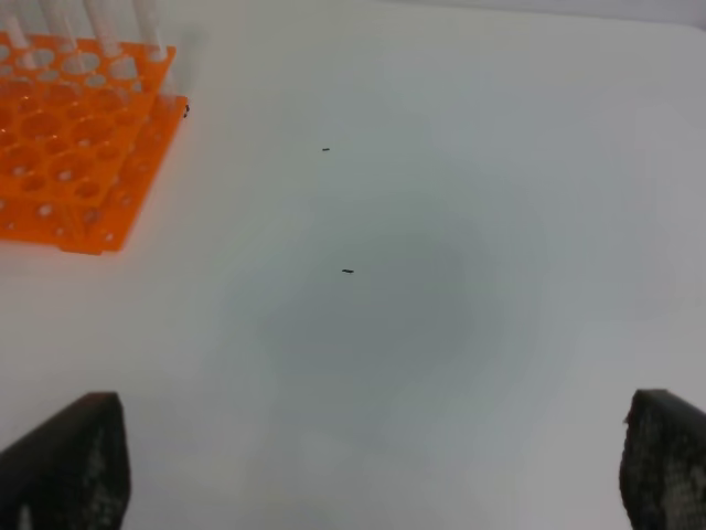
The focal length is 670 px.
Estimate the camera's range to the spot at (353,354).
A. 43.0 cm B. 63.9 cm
A
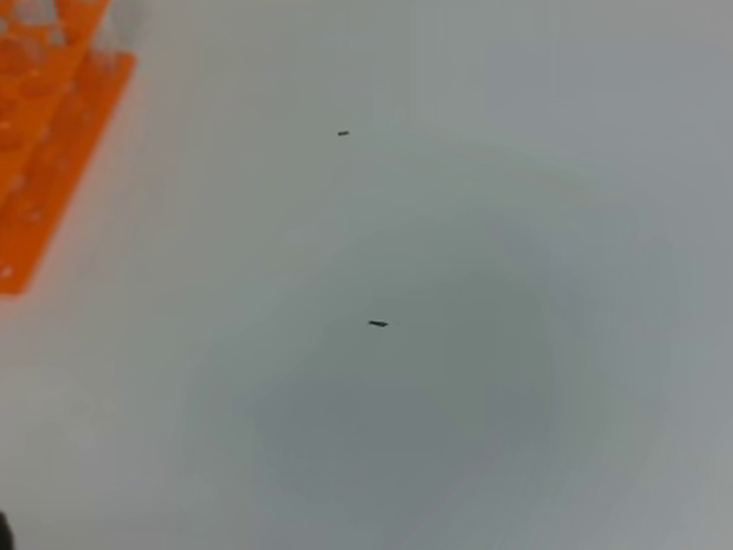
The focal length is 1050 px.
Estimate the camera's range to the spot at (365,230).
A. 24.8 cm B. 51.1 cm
B
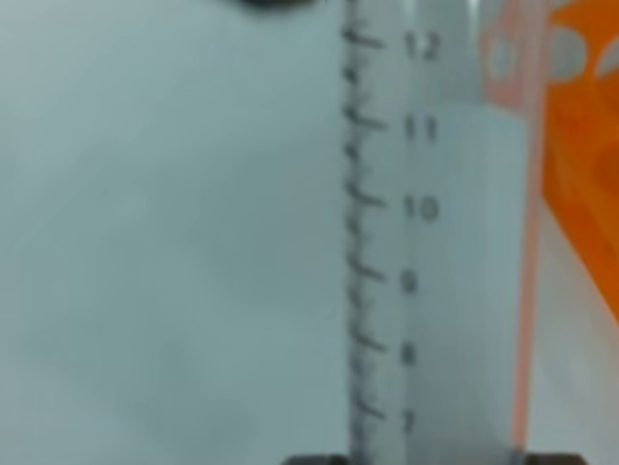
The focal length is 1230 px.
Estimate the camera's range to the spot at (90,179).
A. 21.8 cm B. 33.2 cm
B
